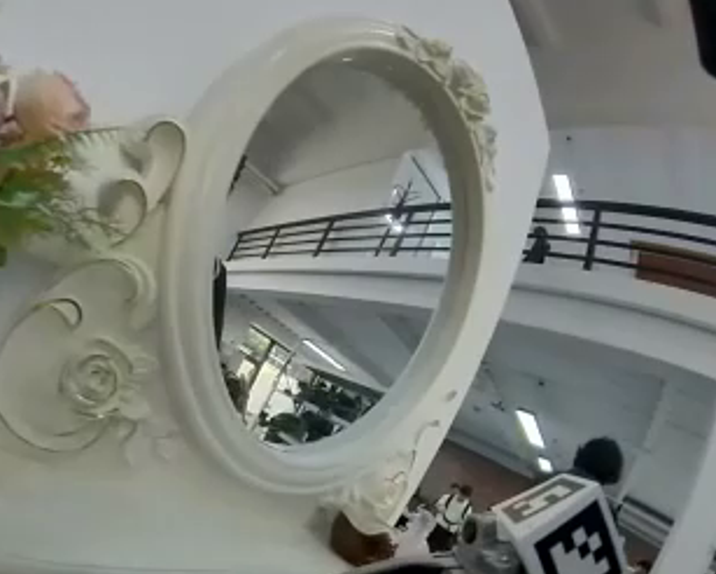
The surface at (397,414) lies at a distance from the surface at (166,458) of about 39cm.
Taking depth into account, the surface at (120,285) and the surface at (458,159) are 59cm apart.
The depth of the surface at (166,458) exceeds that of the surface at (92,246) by 5cm.
